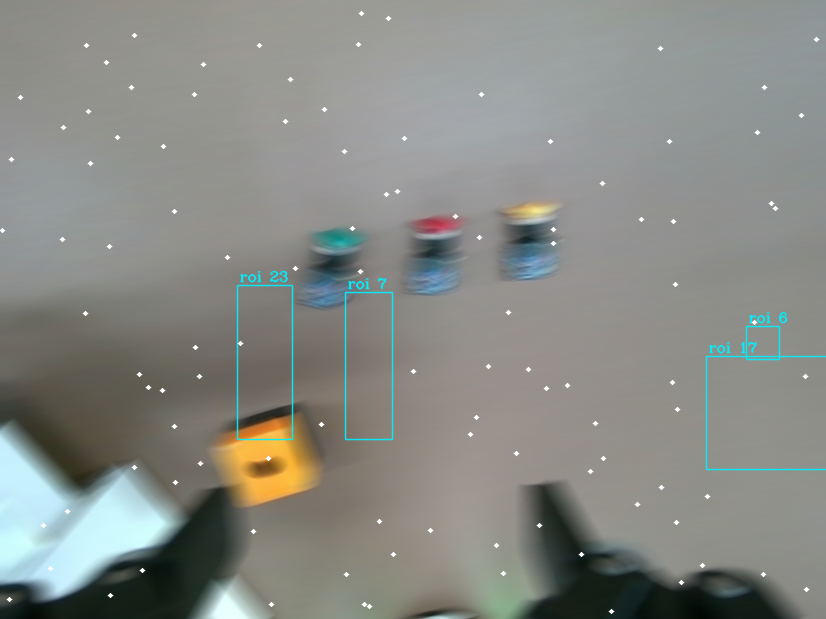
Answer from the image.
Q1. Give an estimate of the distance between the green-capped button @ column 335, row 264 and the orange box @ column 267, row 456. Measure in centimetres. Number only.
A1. 21.5

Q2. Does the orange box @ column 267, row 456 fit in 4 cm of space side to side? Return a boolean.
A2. False

